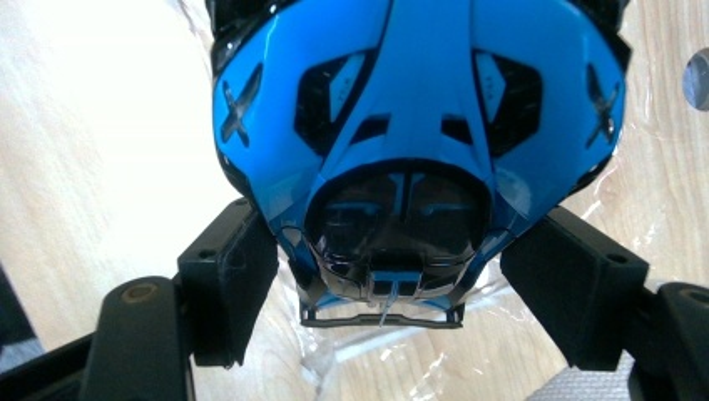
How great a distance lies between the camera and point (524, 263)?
91mm

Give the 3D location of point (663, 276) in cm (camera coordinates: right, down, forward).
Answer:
(26.2, 6.3, 30.4)

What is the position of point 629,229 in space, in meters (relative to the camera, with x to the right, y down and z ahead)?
(0.224, 0.023, 0.292)

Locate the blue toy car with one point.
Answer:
[417, 142]

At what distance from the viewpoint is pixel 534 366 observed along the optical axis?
29.3 cm

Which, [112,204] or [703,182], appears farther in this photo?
[703,182]

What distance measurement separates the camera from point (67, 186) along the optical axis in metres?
0.217

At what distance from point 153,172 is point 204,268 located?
18.8cm

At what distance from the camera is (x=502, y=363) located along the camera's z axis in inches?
11.30

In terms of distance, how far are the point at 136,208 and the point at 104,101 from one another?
6.6 centimetres

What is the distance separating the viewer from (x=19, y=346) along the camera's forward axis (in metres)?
0.224

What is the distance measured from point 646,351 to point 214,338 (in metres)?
0.080

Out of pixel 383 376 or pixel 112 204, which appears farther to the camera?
pixel 383 376

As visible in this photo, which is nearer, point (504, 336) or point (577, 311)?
point (577, 311)

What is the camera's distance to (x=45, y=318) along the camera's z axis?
224 millimetres

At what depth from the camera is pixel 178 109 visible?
0.222 m

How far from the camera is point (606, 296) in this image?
0.068 meters
